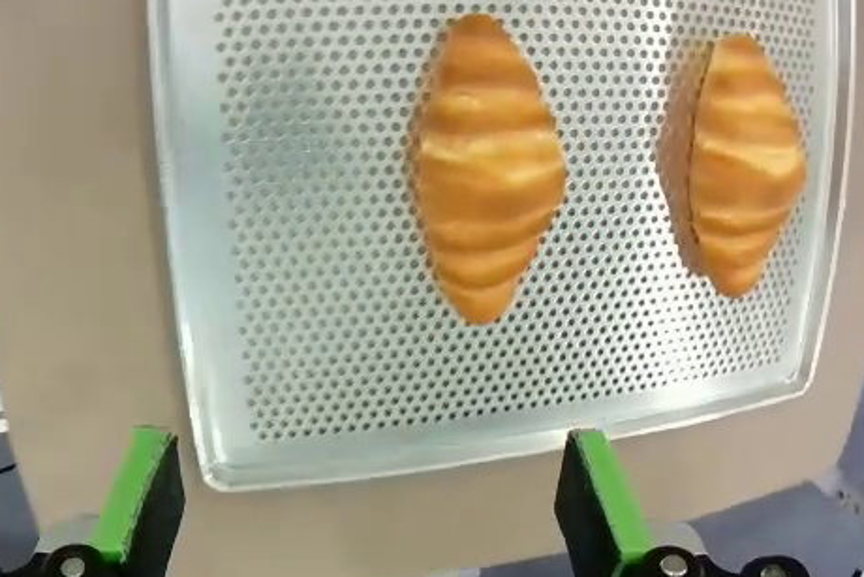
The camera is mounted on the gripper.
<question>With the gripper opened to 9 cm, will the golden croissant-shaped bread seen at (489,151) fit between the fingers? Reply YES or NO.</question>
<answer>YES.</answer>
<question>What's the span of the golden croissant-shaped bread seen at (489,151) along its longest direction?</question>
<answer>About 14.4 cm.</answer>
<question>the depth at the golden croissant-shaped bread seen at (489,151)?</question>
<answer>About 28.8 cm.</answer>
